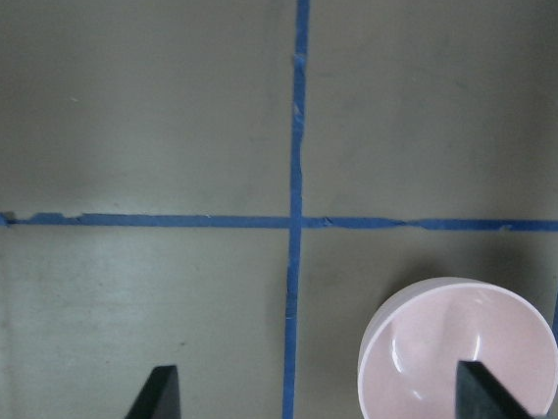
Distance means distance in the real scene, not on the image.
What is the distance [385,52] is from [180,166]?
0.605 feet

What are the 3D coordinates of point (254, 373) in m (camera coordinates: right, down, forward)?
(-0.022, 0.144, 0.399)

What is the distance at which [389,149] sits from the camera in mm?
366

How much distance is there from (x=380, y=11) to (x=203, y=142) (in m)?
0.17

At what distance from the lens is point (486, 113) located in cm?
36.2

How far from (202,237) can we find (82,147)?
0.12 m

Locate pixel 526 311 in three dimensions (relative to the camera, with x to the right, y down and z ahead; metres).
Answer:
(0.179, 0.074, 0.327)

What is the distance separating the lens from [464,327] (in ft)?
1.28

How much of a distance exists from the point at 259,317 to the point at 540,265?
247 mm

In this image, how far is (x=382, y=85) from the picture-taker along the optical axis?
35.6cm

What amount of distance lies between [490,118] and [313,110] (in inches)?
5.65

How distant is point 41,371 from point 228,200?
222mm

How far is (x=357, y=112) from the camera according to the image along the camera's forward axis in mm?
359

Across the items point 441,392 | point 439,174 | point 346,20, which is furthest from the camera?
point 441,392

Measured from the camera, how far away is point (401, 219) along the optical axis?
0.38 metres

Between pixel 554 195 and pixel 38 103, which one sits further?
pixel 554 195

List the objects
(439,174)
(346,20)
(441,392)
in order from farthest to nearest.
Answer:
(441,392) > (439,174) > (346,20)

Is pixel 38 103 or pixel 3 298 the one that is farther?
pixel 3 298

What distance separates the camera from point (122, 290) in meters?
0.38

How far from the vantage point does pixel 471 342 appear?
1.287 ft

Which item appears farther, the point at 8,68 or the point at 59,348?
the point at 59,348

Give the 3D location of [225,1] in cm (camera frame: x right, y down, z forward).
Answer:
(-4.1, -15.7, 34.2)

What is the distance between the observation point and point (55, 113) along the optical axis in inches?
13.96
